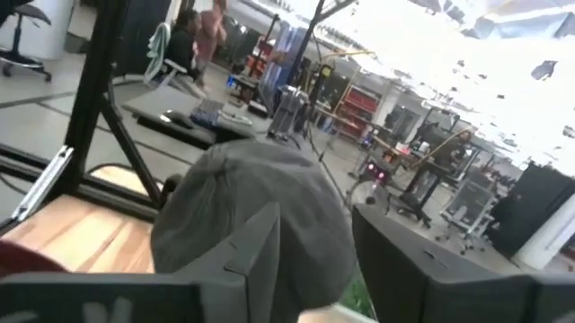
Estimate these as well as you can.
1. how about the surface at (427, 63), is it farther than 2.2 m from the camera
(yes/no)
Yes
2. Need the camera-distance difference: the surface at (490, 73) minus the surface at (71, 183). No need to be exact.
The distance from the camera to the surface at (490, 73) exceeds that to the surface at (71, 183) by 3.4 m.
3. Report the point-to-point distance between the surface at (438, 48) and the surface at (486, 190). No need to be exact.
The estimated distance from the surface at (486, 190) to the surface at (438, 48) is 2.2 m.
